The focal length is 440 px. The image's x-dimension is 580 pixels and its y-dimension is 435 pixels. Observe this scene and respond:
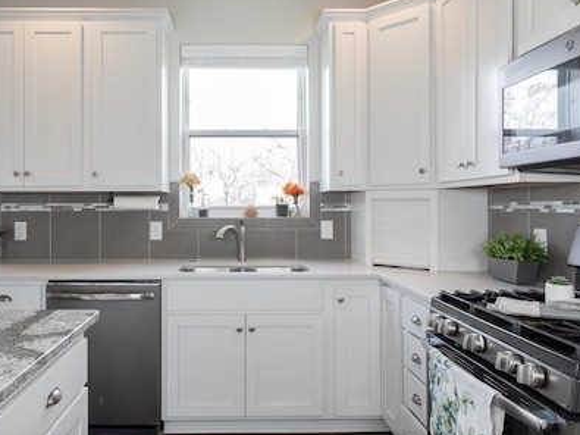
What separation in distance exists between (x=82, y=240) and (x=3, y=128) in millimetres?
867

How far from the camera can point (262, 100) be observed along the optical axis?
10.5 feet

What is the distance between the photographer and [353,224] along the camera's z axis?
122 inches

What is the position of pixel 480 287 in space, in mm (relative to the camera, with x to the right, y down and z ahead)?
(868, 317, 2140)

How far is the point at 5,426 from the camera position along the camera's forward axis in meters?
0.85

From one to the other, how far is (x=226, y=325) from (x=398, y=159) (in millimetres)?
1367

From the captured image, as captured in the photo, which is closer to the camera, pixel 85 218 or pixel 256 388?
pixel 256 388

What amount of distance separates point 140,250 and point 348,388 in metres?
1.60

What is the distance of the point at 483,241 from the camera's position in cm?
264

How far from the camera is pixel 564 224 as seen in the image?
6.91 feet

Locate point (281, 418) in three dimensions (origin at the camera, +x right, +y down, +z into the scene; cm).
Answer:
(-6, 110, 248)

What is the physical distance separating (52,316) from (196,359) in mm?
1210

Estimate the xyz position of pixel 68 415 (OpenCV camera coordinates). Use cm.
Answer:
(-62, 55, 120)

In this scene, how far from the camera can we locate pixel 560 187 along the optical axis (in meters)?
2.13

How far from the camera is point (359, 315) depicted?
2508 mm

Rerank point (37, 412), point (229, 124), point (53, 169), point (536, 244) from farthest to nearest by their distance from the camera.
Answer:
point (229, 124)
point (53, 169)
point (536, 244)
point (37, 412)

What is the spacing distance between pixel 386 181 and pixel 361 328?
86 cm

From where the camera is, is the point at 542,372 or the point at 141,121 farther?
the point at 141,121

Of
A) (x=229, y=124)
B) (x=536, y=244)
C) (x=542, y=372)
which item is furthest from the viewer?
(x=229, y=124)

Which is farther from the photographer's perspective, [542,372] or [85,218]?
[85,218]

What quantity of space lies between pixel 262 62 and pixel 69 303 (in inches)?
80.2

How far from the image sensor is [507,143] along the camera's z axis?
184cm

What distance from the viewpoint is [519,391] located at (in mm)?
1275
